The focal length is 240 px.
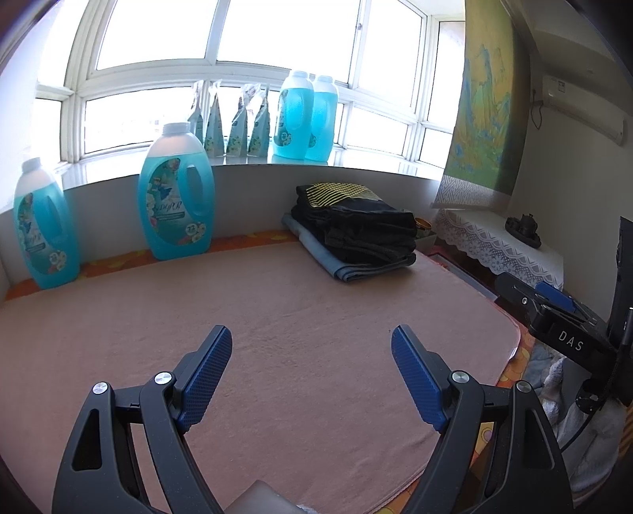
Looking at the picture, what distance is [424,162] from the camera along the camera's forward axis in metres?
1.799

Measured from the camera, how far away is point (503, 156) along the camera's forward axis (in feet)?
3.726

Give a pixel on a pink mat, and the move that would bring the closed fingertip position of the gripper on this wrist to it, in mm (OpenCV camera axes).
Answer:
(277,316), offset (-51, 49, 238)

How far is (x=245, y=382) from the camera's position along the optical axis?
0.259 meters

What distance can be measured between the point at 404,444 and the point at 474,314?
1.163ft

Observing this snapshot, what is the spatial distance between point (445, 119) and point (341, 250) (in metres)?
1.841

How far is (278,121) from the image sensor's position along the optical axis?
645 mm

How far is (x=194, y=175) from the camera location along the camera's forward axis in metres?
0.415

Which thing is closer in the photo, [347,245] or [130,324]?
[130,324]

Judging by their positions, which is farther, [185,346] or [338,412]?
[185,346]

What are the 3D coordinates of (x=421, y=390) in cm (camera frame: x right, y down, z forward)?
(4.3, 4.9, 7.7)

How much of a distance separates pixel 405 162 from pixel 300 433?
1.882 meters

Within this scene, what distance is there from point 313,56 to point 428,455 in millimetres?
1711

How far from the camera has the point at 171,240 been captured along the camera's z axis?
0.444m

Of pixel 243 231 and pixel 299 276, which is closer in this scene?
pixel 299 276

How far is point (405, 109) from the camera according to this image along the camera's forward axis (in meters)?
1.534

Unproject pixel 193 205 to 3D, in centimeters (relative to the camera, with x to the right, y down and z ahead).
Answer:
(-23.6, -11.5, 43.9)

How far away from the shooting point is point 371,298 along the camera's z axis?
0.445m
